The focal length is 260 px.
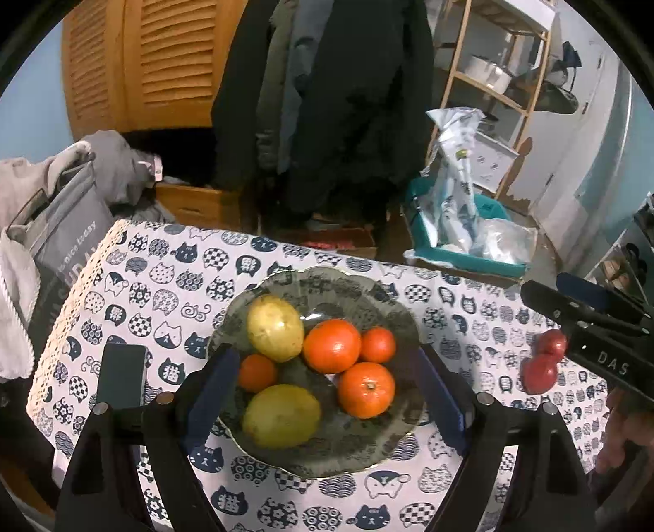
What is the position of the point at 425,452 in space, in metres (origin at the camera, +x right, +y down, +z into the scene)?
(0.113, 0.210, 0.216)

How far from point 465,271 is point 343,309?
1.108ft

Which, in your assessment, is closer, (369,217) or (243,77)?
(243,77)

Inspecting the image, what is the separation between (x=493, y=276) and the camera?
0.523m

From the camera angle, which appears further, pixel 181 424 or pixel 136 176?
pixel 136 176

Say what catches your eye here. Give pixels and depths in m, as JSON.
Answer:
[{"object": "plate", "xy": [392, 312], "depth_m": 0.311}]

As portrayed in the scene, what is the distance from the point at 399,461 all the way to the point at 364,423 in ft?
0.213

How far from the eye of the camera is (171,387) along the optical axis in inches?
9.43

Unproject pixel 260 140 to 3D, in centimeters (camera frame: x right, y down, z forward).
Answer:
(-13.7, -26.1, 47.1)

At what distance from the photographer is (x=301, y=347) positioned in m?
0.272

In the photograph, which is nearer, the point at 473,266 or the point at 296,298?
the point at 296,298

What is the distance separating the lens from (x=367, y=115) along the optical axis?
1.361 feet

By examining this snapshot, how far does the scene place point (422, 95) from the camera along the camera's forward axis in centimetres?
41.9

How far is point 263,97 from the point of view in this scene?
1.307 ft

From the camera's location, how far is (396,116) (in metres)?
0.455

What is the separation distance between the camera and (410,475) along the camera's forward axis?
0.656 feet

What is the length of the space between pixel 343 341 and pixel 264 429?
0.397 feet

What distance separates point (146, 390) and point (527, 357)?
60.2cm
